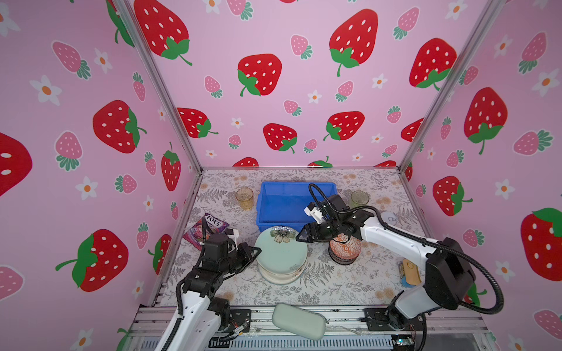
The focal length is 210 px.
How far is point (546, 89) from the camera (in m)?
0.559
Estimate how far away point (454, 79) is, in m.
0.863
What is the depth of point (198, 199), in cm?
110.0
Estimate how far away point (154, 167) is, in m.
0.873
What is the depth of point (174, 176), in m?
1.039
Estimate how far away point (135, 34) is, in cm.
73.9
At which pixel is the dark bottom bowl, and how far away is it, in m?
(339, 261), 0.815 m
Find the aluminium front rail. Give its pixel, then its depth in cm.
(340, 321), 77.0 cm
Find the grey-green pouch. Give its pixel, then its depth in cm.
(306, 322), 73.0 cm
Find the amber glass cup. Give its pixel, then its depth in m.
(245, 199), 0.977 m
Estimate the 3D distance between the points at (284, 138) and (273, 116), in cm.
13.4
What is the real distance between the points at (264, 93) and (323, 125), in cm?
32.5
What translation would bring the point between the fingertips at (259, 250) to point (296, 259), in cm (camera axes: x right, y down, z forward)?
13.4, 2.9, -2.1
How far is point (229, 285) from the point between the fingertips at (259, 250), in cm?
20.6
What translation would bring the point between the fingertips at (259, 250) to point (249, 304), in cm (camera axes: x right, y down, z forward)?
-3.7, 20.3, 0.9
